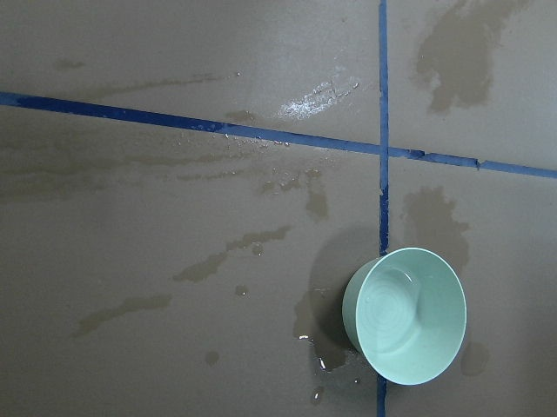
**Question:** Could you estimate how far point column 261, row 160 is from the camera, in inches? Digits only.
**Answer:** 14.4

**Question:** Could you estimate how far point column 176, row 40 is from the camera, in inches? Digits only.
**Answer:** 13.7

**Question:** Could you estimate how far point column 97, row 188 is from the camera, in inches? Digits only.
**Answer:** 12.4

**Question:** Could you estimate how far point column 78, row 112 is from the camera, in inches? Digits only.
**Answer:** 12.4

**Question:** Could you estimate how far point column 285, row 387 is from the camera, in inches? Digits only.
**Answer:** 14.1

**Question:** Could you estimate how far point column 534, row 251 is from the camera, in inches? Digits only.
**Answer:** 18.8

